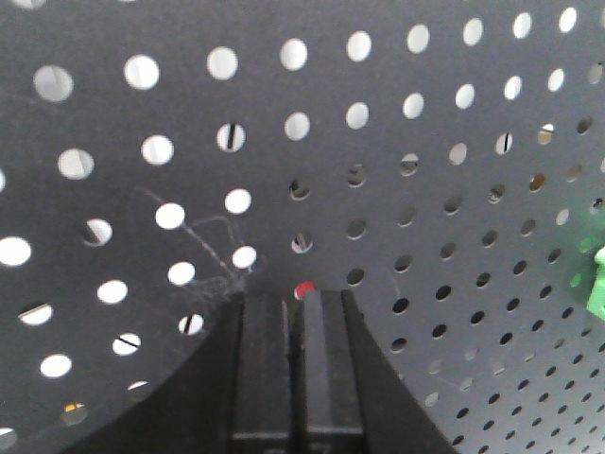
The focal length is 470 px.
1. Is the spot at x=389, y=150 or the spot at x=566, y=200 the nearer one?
The spot at x=389, y=150.
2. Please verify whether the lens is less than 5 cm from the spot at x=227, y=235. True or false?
False.
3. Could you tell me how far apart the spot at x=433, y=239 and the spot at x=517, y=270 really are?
~4.7 cm.
